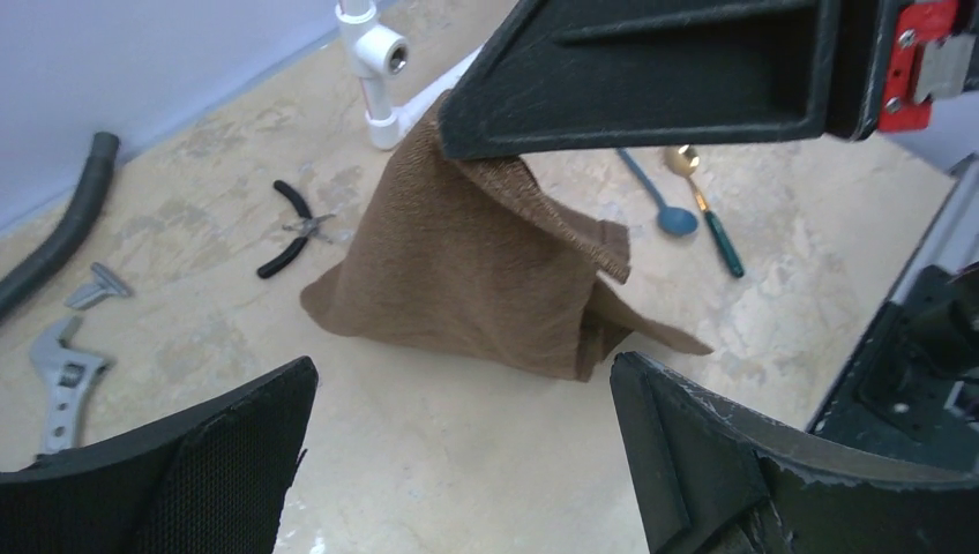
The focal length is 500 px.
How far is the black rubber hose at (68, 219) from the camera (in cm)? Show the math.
Physical size ~ 20.3 cm
Edge pixels: (6, 316), (119, 141)
Size in pixels = sqrt((119 - 6)**2 + (316 - 141)**2) = 208 px
Depth = focal length * physical size / size in pixels = 500 * 20.3 / 208 = 48.8 cm
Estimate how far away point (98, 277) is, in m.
0.469
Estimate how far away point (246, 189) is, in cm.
53.1
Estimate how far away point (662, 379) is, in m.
0.121
